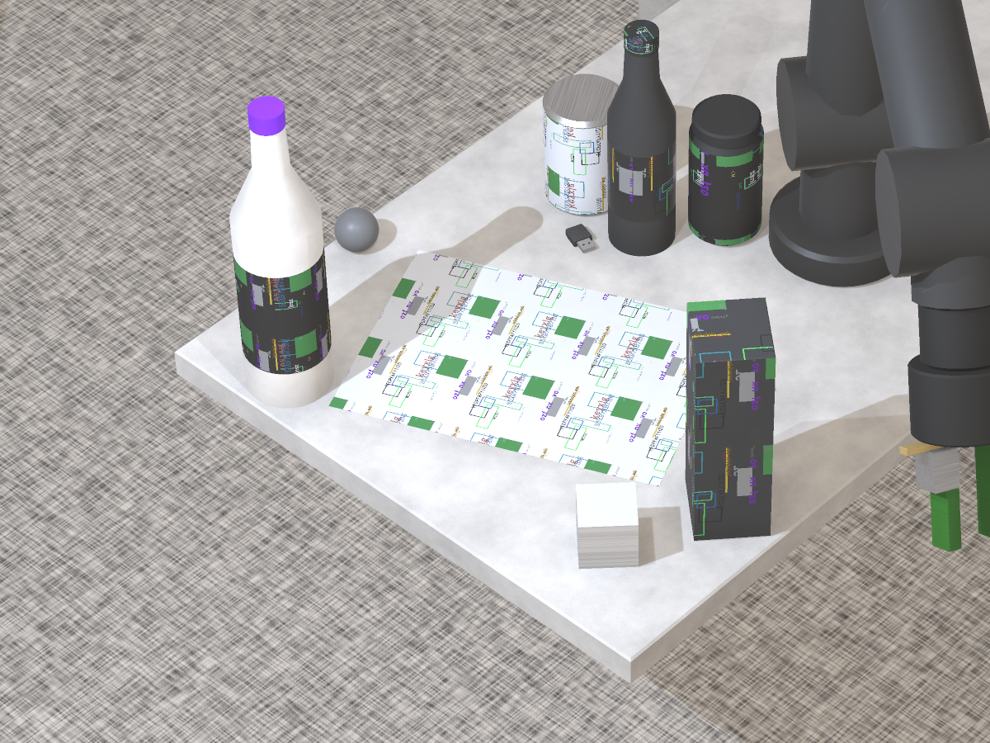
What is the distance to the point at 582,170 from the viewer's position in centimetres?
344.2

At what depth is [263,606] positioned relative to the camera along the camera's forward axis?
13.955 ft

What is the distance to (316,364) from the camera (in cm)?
329.5

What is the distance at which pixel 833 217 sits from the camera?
3.38m

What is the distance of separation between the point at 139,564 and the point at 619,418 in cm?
113.8

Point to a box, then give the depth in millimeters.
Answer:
[729,418], 3095 millimeters

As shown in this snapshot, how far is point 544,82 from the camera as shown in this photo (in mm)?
4889

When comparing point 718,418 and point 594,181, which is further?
point 594,181

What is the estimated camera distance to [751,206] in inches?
134.70

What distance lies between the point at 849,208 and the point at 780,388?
0.18m

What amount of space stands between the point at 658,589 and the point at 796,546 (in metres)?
0.14

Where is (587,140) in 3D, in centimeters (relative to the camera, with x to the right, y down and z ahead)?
(8.2, -20.3, 341.8)

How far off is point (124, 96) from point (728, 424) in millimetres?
1946

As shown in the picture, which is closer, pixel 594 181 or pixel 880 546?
pixel 594 181

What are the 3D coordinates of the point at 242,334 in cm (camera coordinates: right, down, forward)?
(-21.3, -3.1, 328.8)

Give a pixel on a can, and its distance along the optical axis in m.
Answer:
(577, 143), 3.421 m

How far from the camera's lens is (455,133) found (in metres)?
4.82

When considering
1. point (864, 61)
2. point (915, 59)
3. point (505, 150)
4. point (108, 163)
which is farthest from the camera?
point (108, 163)

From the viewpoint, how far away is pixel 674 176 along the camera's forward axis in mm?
3405
